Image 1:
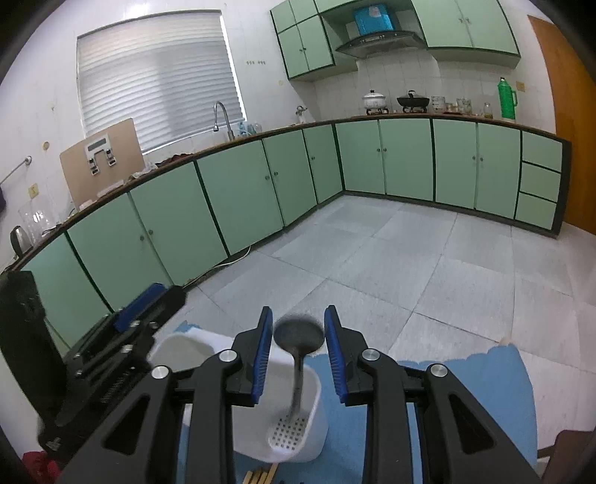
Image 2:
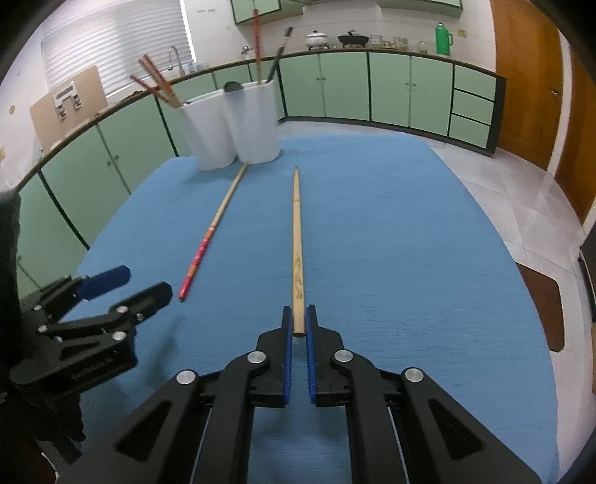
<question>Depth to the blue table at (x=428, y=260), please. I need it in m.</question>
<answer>About 0.17 meters.</answer>
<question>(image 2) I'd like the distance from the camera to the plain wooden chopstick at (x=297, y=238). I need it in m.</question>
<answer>About 0.19 meters.</answer>
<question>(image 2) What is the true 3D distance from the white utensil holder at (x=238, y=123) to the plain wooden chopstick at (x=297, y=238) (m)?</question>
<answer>About 0.21 meters.</answer>
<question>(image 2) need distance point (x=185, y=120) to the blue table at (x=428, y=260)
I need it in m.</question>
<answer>About 0.35 meters.</answer>
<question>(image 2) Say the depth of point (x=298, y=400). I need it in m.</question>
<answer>About 0.12 meters.</answer>
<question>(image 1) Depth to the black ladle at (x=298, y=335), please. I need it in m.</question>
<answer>About 0.11 meters.</answer>
